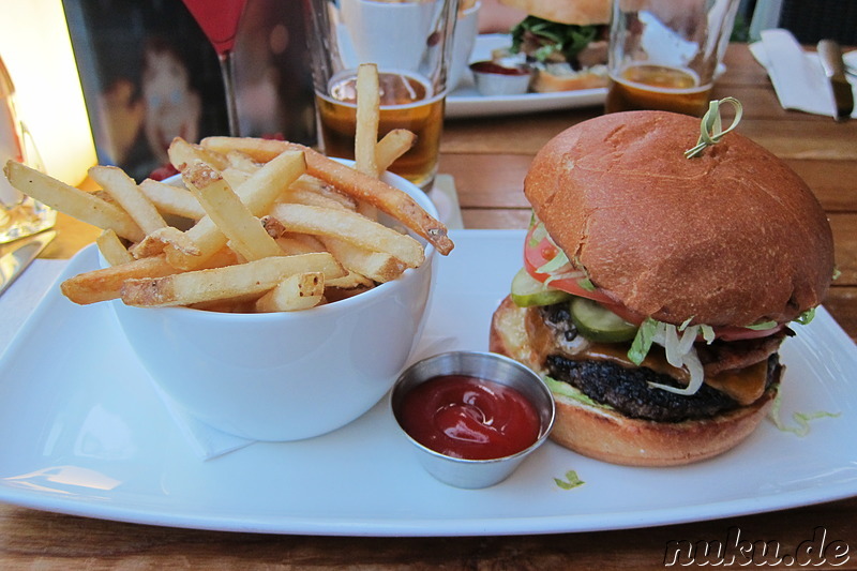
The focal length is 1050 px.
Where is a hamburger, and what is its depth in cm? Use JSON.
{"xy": [660, 285], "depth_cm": 35.8}
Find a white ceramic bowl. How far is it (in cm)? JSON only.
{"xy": [285, 354], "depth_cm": 33.2}
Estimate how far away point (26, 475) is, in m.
0.35
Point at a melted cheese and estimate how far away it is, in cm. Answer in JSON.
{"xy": [653, 360], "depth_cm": 38.3}
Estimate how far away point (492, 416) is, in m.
0.38
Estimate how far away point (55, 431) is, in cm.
36.6
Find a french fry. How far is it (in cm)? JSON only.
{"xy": [345, 184], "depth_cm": 36.3}
